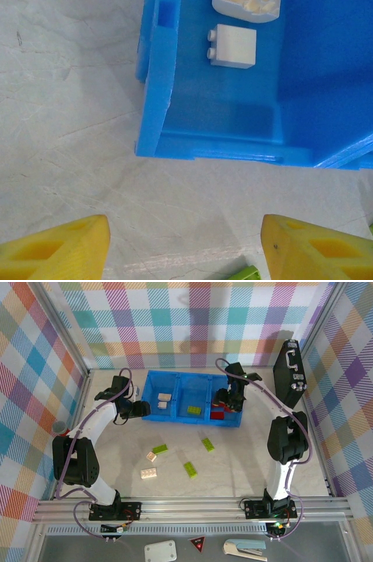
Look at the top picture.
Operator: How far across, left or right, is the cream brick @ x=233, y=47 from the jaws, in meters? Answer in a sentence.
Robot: The off-center distance of the cream brick @ x=233, y=47 from the gripper centerline is 0.044 m right.
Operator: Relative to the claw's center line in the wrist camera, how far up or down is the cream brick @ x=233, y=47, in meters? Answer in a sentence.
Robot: In the end effector frame, the vertical misalignment between the approach axis and the cream brick @ x=233, y=47 is 0.058 m up.
